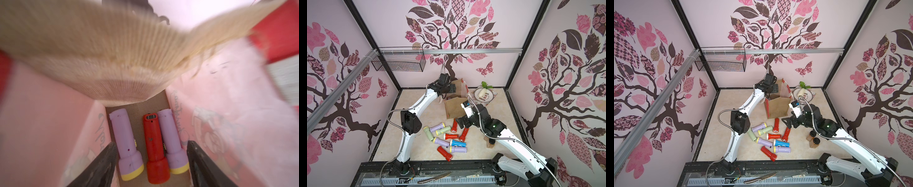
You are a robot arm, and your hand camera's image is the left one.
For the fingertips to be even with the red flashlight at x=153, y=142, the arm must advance 8.4cm.
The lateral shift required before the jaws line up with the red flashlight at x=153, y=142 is 0.7cm to the right.
